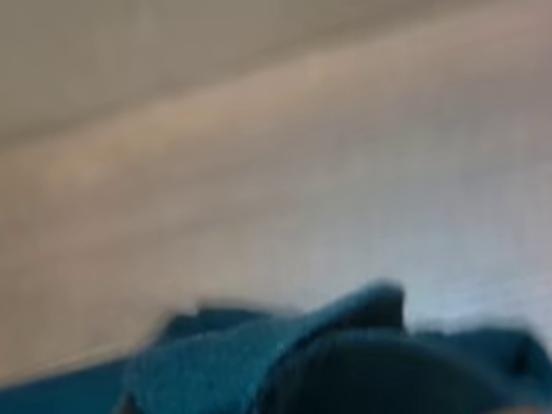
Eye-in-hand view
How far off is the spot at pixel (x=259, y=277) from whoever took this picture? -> It's 0.595 m away.
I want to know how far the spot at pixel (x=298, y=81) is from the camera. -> Depth: 0.672 m.
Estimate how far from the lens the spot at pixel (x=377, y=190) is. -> Estimated at 0.600 m.
